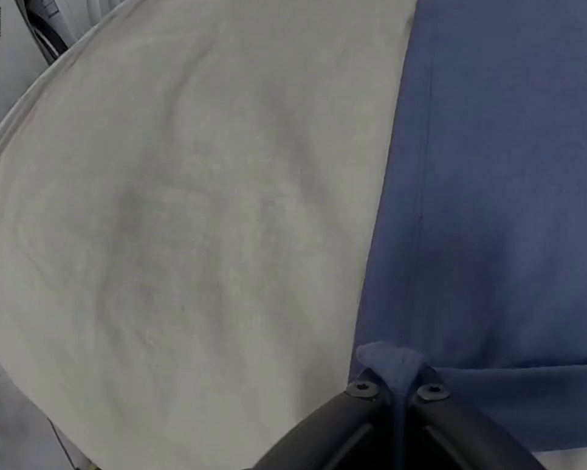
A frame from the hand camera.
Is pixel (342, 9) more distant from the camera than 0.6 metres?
no
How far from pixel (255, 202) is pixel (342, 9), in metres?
0.233 metres
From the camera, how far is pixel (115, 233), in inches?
8.1 inches
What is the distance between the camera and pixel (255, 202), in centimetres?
18.0 centimetres
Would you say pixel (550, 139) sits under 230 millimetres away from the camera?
yes
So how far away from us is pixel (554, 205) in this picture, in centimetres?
12.4 centimetres
